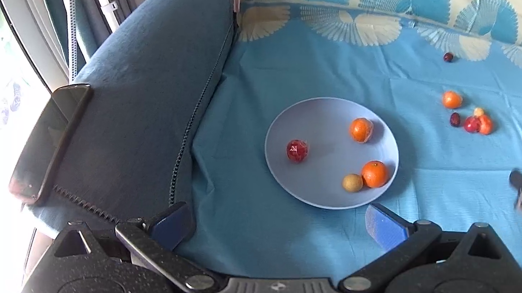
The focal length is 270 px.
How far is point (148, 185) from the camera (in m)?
0.28
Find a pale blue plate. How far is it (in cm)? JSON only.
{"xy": [317, 123], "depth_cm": 42.8}
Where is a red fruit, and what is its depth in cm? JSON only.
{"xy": [297, 151], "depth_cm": 37.7}
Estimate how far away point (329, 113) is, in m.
0.43
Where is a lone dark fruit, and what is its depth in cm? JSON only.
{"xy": [448, 57], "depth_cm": 52.7}
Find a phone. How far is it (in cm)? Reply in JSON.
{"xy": [50, 148], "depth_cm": 21.0}
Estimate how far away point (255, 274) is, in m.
0.29
